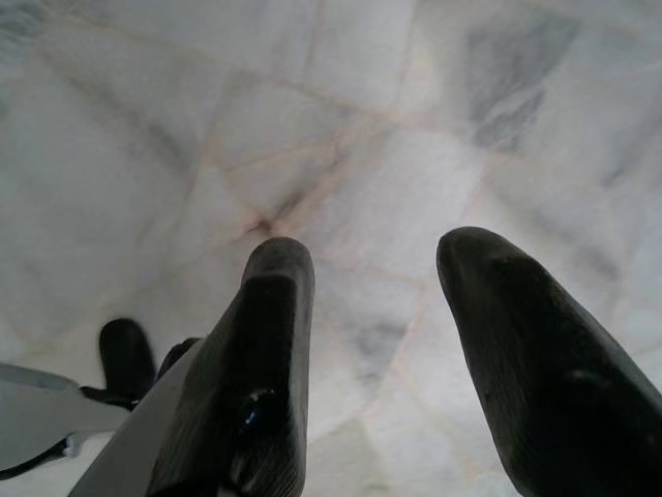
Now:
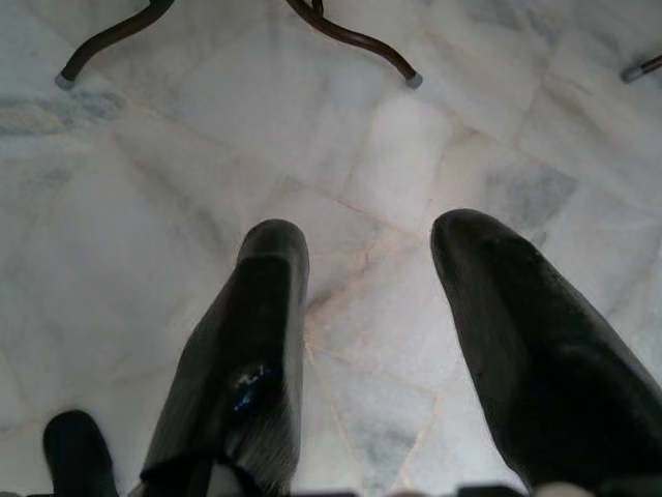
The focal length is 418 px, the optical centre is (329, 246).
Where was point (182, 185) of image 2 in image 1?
[127, 100]
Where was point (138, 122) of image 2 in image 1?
[64, 34]
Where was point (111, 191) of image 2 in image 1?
[53, 117]
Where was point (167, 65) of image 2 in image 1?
out of view
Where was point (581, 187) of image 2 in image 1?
[585, 30]
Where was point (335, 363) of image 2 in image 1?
[316, 264]
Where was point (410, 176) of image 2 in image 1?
[377, 49]
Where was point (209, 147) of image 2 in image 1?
[147, 51]
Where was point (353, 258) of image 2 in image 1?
[322, 152]
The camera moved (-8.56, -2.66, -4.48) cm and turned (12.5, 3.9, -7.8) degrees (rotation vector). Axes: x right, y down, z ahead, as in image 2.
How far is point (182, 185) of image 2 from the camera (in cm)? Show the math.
In image 1: (127, 100)
Lens distortion: small
Without the rotation = (127, 100) rotated by (-12.5, -3.9, 7.8) degrees = (119, 166)
Shift in x = 119 − 182 = -63 px
Pixels from centre = 119 − 329 = -210 px
Depth = (focal length × move right − pixels from centre × move ahead) / shift = (418 × (-8.56) − (-210) × (-4.48)) / (-63) = (-3578.08 − 940.8) / (-63) = -4518.88 / (-63) = 71.7 cm
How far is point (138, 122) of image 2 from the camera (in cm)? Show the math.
In image 1: (64, 34)
Lens distortion: small
Without the rotation = (64, 34) rotated by (-12.5, -3.9, 7.8) degrees = (73, 99)
Shift in x = 73 − 138 = -65 px
Pixels from centre = 73 − 329 = -256 px
Depth = (focal length × move right − pixels from centre × move ahead) / shift = (418 × (-8.56) − (-256) × (-4.48)) / (-65) = (-3578.08 − 1146.88) / (-65) = -4724.96 / (-65) = 72.7 cm
